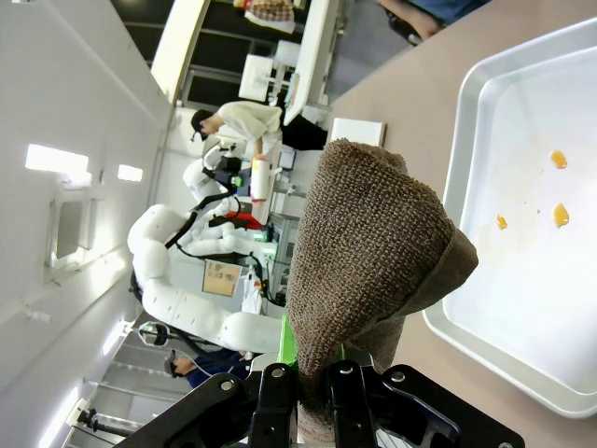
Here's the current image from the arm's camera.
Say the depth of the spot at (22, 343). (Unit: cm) 182.7cm.
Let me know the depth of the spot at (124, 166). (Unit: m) 3.720m.
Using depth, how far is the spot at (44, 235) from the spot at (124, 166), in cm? 180.2cm.
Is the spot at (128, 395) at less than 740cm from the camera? Yes.
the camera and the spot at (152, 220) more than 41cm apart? Yes.
